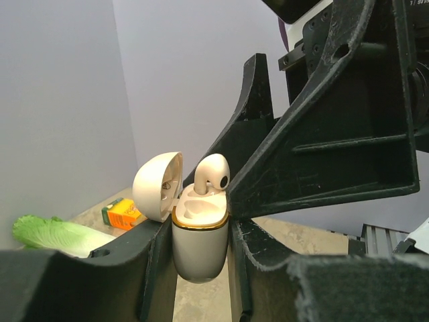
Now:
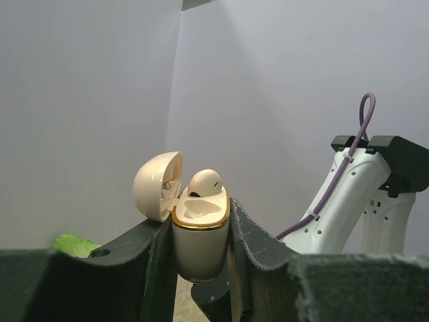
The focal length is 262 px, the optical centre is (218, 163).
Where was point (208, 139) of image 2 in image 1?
[175, 61]
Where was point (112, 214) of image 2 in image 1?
[79, 176]
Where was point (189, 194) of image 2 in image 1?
moved
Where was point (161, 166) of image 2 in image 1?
moved
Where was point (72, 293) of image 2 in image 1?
on the gripper
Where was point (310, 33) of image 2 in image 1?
out of view
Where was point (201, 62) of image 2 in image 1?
out of view
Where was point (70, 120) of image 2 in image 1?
out of view
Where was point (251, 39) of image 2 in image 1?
out of view
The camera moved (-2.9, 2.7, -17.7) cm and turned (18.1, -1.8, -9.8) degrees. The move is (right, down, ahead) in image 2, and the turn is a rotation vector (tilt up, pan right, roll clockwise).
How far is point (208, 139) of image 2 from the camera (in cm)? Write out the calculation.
Match in image 1: (175, 61)
Lens distortion: small
Without the rotation = (175, 61) rotated by (-18.1, 1.8, 9.8) degrees = (196, 144)
Disparity in x = 196 - 208 = -12 px
Pixels from centre = 196 - 218 = -22 px
Depth = (focal length × move right - pixels from centre × move ahead) / disparity = (262 × (-2.9) - (-22) × (-17.7)) / (-12) = (-759.8 - 389.4) / (-12) = -1149.2 / (-12) = 95.8 cm
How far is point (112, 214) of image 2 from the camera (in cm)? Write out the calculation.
Match in image 1: (79, 176)
Lens distortion: small
Without the rotation = (79, 176) rotated by (-18.1, 1.8, 9.8) degrees = (75, 237)
Disparity in x = 75 - 112 = -37 px
Pixels from centre = 75 - 218 = -143 px
Depth = (focal length × move right - pixels from centre × move ahead) / disparity = (262 × (-2.9) - (-143) × (-17.7)) / (-37) = (-759.8 - 2531.1) / (-37) = -3290.9 / (-37) = 88.9 cm
